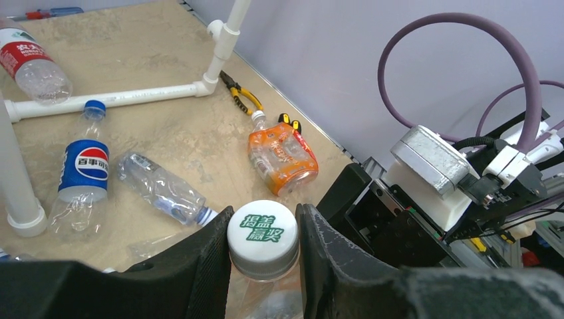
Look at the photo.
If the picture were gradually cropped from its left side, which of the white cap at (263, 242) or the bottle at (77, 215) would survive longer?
the white cap
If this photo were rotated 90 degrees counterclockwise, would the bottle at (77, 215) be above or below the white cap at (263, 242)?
below
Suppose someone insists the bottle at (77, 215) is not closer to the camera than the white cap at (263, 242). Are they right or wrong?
right
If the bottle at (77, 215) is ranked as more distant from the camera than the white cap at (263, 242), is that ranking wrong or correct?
correct
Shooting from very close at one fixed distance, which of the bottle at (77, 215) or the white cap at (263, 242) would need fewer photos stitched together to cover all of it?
the white cap
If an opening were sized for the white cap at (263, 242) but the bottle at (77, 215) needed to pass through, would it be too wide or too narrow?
too narrow
